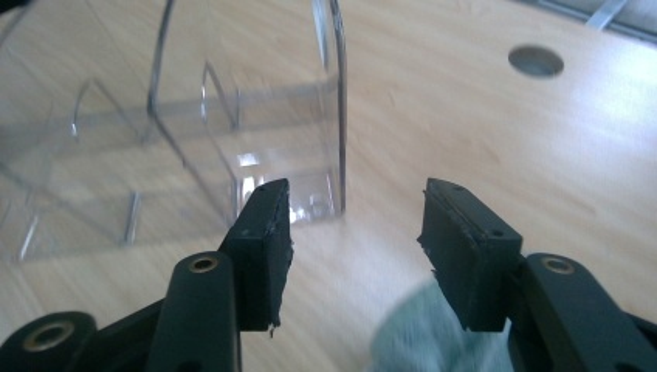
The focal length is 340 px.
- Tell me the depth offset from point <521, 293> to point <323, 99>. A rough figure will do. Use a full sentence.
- The depth gap between point <521, 293> and the farther point <323, 99> is 24 cm.
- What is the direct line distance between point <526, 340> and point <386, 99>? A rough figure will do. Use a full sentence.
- A straight line from point <526, 340> to point <386, 99> would be 27 cm long.
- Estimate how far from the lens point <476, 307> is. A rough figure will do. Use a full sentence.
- From the lens, point <476, 307> is about 7 cm away.
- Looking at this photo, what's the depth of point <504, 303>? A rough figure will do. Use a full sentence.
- The estimated depth of point <504, 303> from the camera is 7 cm.
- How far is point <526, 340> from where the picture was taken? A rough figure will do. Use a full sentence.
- The scene depth at point <526, 340> is 6 cm.
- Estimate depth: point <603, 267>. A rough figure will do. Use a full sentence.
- From where the picture was taken, point <603, 267> is about 21 cm away.
